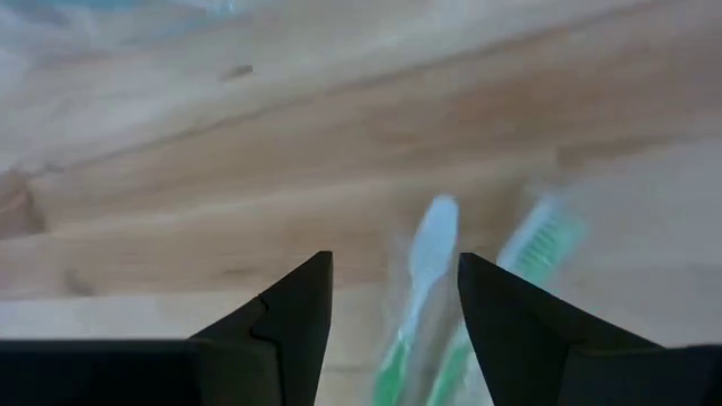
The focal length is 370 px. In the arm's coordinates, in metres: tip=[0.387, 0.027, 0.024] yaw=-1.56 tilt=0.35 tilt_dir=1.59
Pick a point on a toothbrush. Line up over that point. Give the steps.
Toothbrush: at (434, 238)
Going straight down, the gripper lands at: (419, 222)
Error right in the picture ≈ 0.007 m
Error up in the picture ≈ -0.006 m
Picture right, in the arm's axes = (cos(yaw), sin(yaw)) = (cos(-1.56), sin(-1.56)) = (0.011, -1.000)
Picture up, in the arm's axes = (-sin(yaw), cos(yaw)) = (1.000, 0.011)
Move = error right × picture right + error up × picture up = 0.007 × (0.011, -1.000) + (-0.006) × (1.000, 0.011) = (-0.006, -0.007) m
Target = tip + move = (0.387, 0.027) + (-0.006, -0.007) = (0.381, 0.020) m
Length of the move = √((-0.006)² + (-0.007)²) = 0.009 m
Lined up before moving (within 0.02 m)? 0.009 < 0.02, so yes
